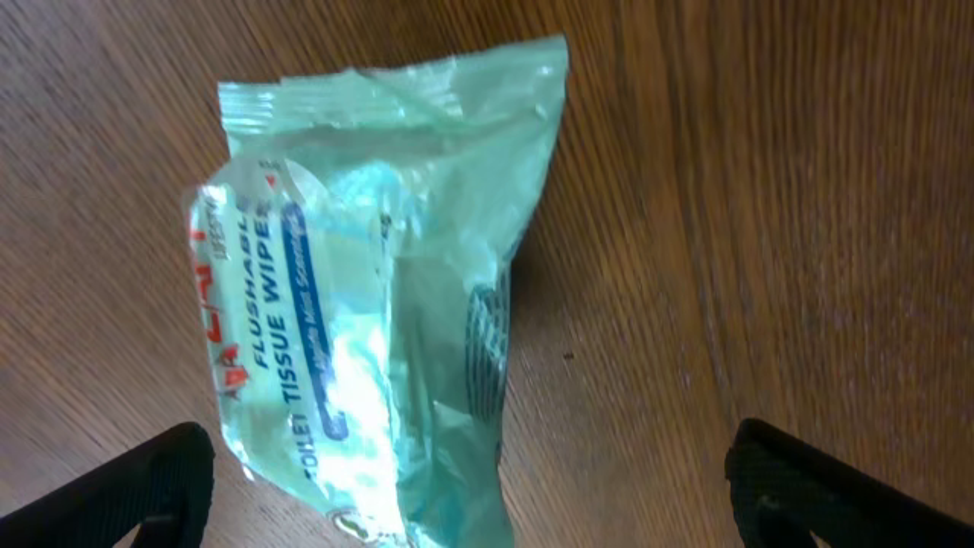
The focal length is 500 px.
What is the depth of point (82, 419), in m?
0.147
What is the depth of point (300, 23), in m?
0.105
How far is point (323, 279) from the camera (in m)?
0.081
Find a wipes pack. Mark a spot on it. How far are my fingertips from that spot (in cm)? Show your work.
Where the fingertips would meet: pixel (483, 450), depth ≈ 9.5 cm
Wipes pack: pixel (359, 215), depth ≈ 7.6 cm
Forward = object depth - fingertip depth = 7.6 - 9.5 = -1.9 cm
Right of the fingertips ≈ -1.9 cm
Down from the fingertips ≈ -4.3 cm
Distance = √(forward² + right² + down²) = √((-1.9)² + (-1.9)² + (-4.3)²) = 5.1 cm
